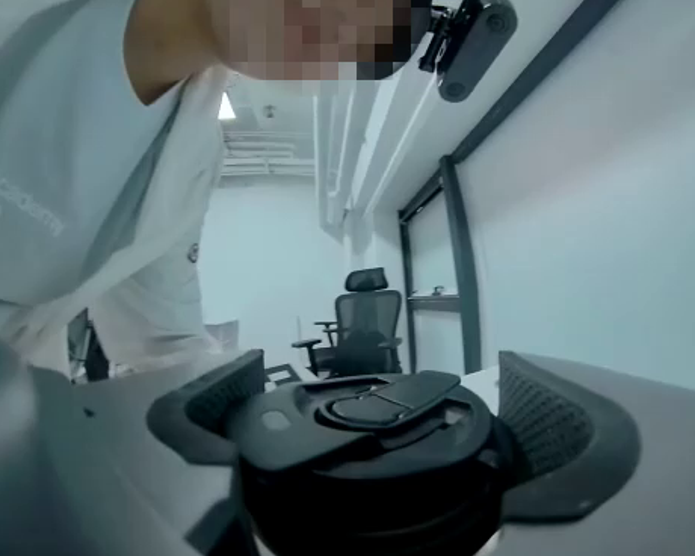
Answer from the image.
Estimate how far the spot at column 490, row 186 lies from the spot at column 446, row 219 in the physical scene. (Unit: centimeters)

approx. 45 cm

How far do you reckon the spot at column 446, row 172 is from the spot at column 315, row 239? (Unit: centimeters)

approx. 230 cm

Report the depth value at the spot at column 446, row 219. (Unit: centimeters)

approx. 142 cm

